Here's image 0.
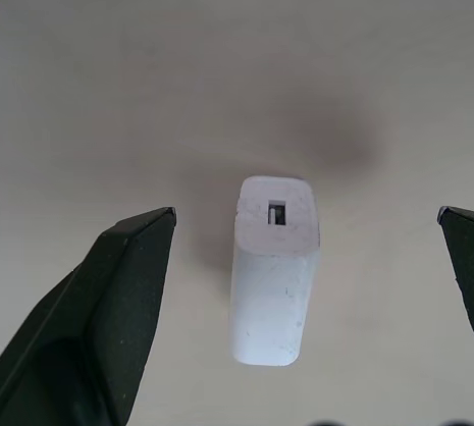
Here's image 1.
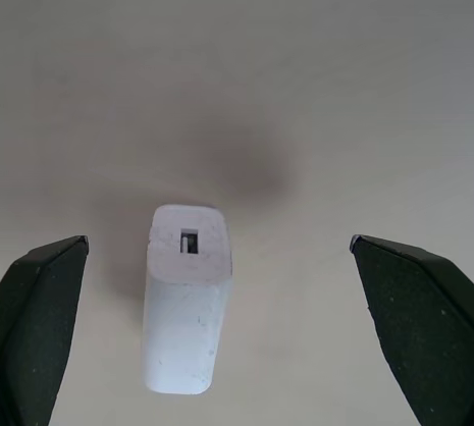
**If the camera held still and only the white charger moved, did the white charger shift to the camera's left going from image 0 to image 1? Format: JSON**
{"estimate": "yes"}

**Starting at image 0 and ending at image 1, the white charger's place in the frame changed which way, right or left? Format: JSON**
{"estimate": "left"}

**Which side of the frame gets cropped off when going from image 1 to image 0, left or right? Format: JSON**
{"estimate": "right"}

